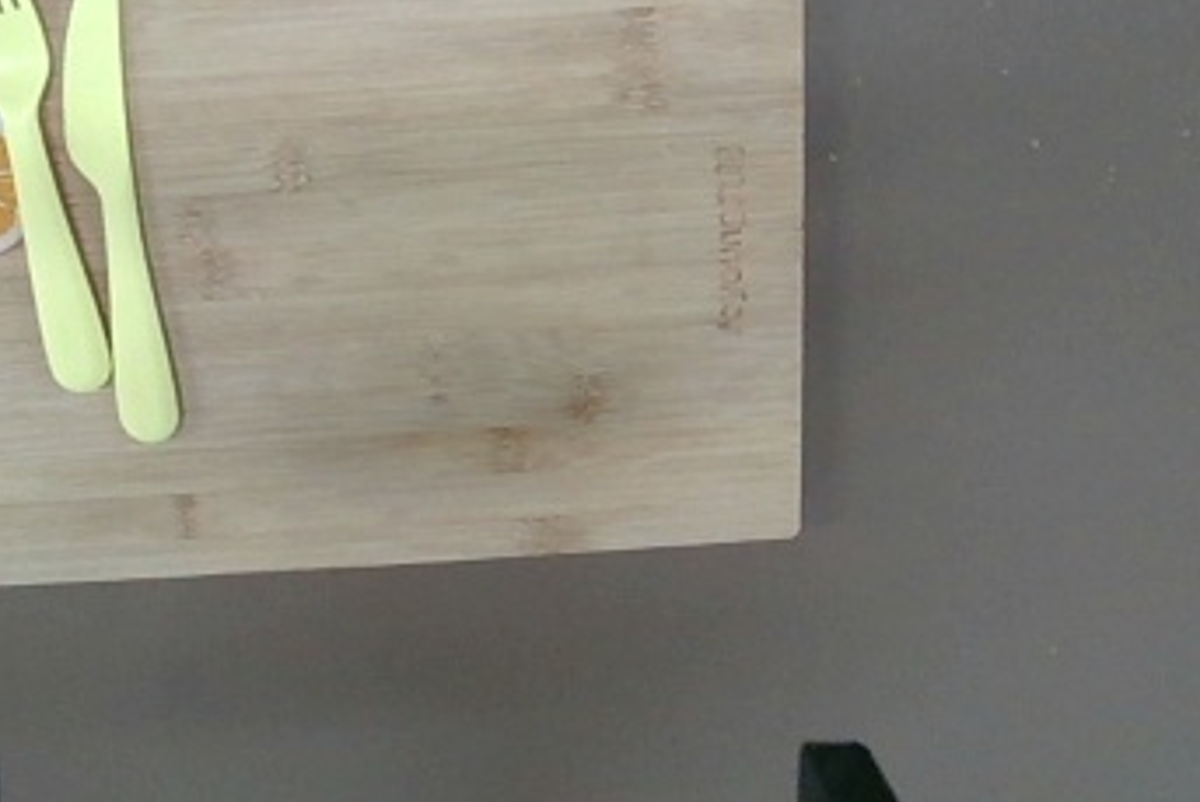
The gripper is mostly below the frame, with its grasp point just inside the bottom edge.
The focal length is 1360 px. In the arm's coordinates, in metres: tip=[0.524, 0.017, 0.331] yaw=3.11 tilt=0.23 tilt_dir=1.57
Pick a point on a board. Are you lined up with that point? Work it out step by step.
Board: pixel (407, 225)
Spot straight below the gripper: (448, 153)
Gap right in the image ≈ -0.015 m
Gap up in the image ≈ -0.025 m
Image right, in the arm's axes = (cos(yaw), sin(yaw)) = (cos(3.11), sin(3.11)) = (-1.000, 0.032)
Image up, in the arm's axes = (-sin(yaw), cos(yaw)) = (-0.032, -1.000)
Move = gap right × image right + gap up × image up = -0.015 × (-1.000, 0.032) + (-0.025) × (-0.032, -1.000) = (0.016, 0.025) m
New position = tip + move = (0.524, 0.017) + (0.016, 0.025) = (0.540, 0.042) m
Length of the move = √(0.016² + 0.025²) = 0.030 m
Lined up (within 0.02 m)? 0.030 ≥ 0.02, so no
